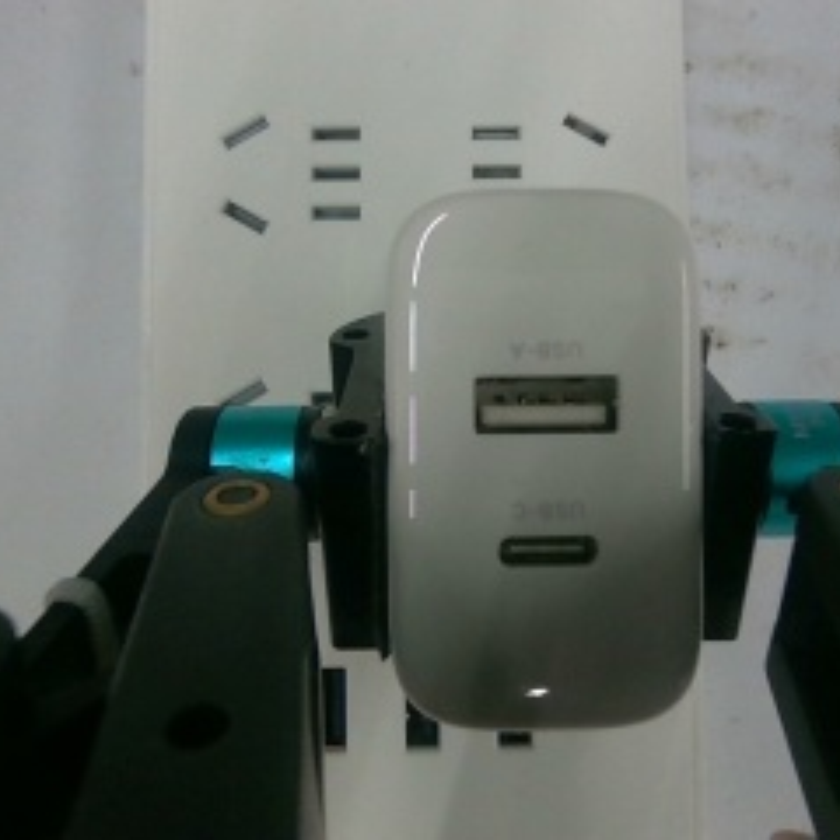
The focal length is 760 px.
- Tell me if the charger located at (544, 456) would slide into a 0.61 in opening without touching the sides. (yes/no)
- No
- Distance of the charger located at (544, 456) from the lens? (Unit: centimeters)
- 8.7 cm
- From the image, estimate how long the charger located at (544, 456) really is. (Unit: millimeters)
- 63 mm
